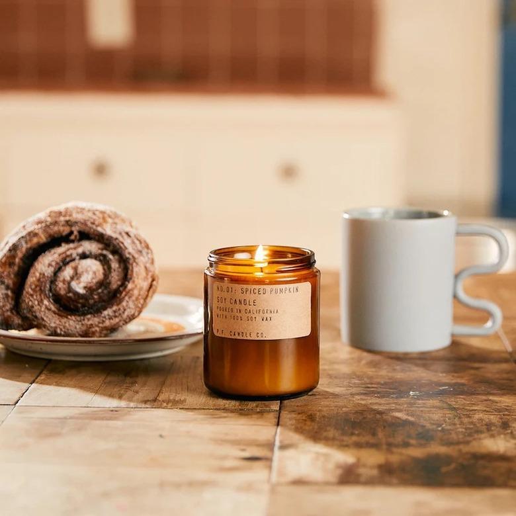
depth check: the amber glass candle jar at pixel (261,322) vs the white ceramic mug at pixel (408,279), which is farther the white ceramic mug
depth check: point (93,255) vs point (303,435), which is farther point (93,255)
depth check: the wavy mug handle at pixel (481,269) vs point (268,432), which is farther the wavy mug handle at pixel (481,269)
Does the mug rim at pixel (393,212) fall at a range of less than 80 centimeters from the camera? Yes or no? no
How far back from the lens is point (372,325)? 98.0 centimeters
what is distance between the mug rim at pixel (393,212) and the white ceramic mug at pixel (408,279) 8.5 centimeters
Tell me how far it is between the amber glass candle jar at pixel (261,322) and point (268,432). 7.3 centimeters
